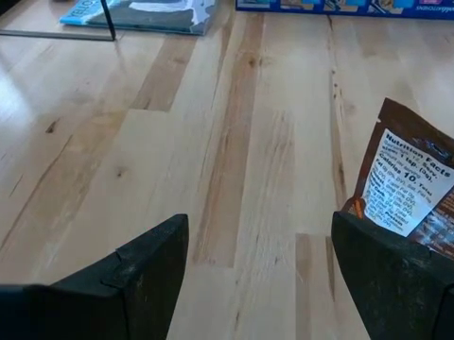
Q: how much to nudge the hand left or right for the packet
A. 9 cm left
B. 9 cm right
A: B. 9 cm right
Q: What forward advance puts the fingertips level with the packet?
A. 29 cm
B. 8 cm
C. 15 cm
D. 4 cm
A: D. 4 cm
